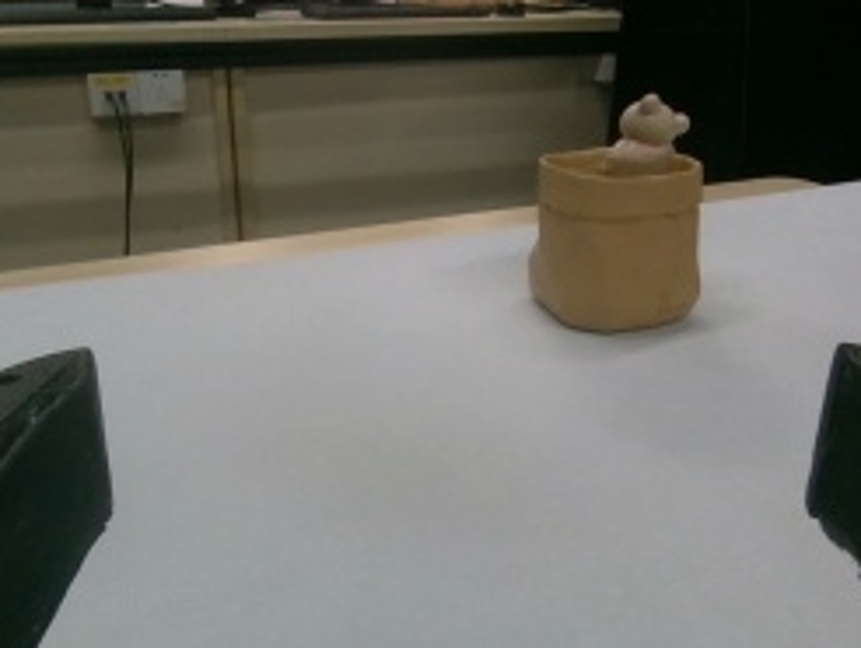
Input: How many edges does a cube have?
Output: Twelve edges
Input: How wide is the pot seen at (614, 236), so I know how far to open the claw, in inches?
Output: It's about 2.9 in across.
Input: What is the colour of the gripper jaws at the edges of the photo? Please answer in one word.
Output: Black
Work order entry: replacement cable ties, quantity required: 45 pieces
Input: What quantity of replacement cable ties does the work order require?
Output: The work order requires 45 pieces.
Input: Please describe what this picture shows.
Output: A tan pot-like container with a small pale animal figure at its rim stands on a white surface, with dark gripper jaws at the left and right edges and a wall socket in the background.
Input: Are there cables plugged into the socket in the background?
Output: Yes, there are.
